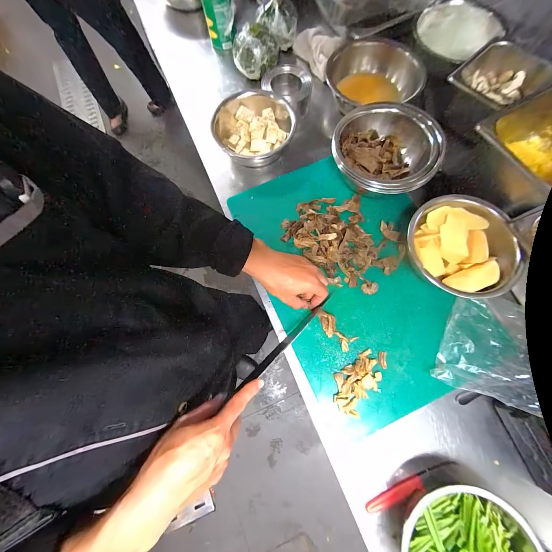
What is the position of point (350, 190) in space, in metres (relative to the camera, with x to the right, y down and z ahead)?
(0.153, -0.175, 0.490)

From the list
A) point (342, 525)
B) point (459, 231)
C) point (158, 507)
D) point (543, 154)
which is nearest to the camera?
point (158, 507)

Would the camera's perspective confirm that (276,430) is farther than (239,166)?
Yes

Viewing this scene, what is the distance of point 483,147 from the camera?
1.577ft

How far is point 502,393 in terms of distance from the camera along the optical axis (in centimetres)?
33.4

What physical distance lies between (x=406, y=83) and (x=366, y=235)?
400 mm

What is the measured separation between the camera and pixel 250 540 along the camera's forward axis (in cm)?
102.0

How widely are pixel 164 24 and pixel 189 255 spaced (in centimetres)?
91.4

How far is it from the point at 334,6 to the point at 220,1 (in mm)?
272

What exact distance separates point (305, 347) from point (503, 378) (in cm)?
28.4

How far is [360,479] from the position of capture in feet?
1.254

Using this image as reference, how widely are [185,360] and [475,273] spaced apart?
18.68 inches

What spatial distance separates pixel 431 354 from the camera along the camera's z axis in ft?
1.325

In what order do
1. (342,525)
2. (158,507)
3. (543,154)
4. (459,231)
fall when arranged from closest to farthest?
(158,507), (459,231), (543,154), (342,525)

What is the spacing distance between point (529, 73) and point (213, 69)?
0.751m

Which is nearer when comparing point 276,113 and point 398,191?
point 398,191

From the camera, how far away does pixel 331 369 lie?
403 mm

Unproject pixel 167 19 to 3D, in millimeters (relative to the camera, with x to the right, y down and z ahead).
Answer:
(-339, -803, 751)

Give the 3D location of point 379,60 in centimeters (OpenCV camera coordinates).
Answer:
(24.4, -50.9, 56.7)

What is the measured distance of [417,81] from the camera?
1.768 feet

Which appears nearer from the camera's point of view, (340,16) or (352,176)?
(352,176)

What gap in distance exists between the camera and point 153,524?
0.234 metres

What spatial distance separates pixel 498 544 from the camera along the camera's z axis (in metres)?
0.323
